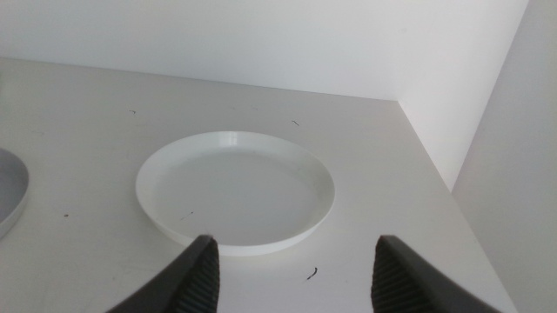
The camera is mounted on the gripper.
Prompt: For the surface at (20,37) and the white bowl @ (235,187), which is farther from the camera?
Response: the surface at (20,37)

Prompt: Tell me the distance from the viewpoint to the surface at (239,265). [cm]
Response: about 31.1 centimeters

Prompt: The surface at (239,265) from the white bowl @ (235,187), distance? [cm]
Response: about 10.0 centimeters

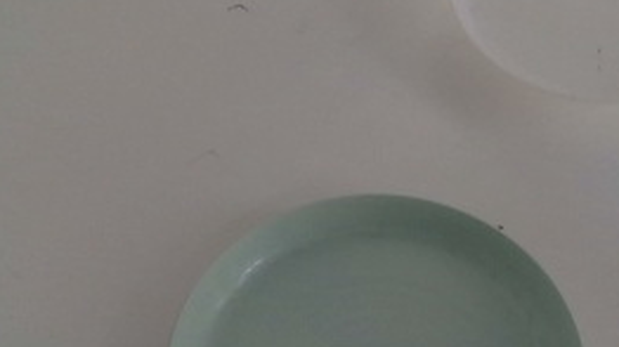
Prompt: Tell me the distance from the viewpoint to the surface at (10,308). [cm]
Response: about 54.4 centimeters

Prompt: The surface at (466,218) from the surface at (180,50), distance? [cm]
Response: about 21.8 centimeters

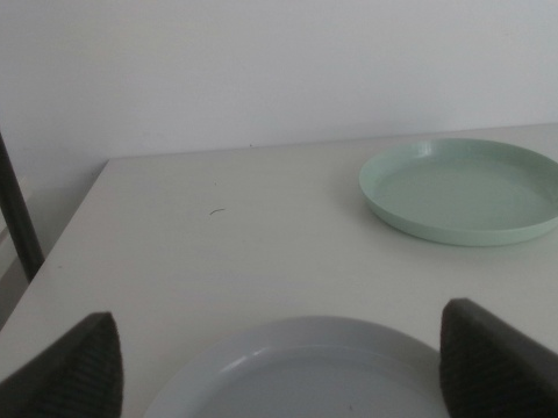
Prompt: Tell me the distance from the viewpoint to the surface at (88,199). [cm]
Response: about 58.3 centimeters

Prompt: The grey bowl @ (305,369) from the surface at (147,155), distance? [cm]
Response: about 42.1 centimeters

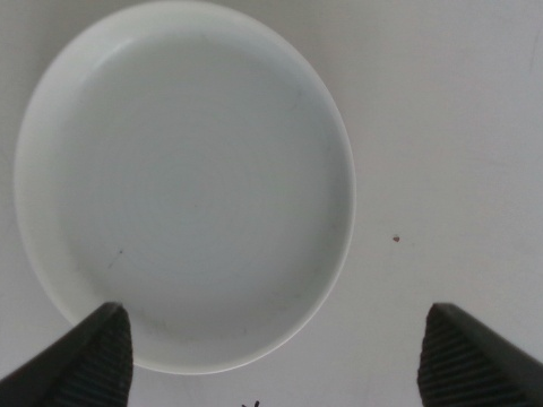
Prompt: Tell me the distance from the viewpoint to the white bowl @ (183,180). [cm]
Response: about 28.1 centimeters

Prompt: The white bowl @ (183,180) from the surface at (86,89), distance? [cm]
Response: about 6.9 centimeters

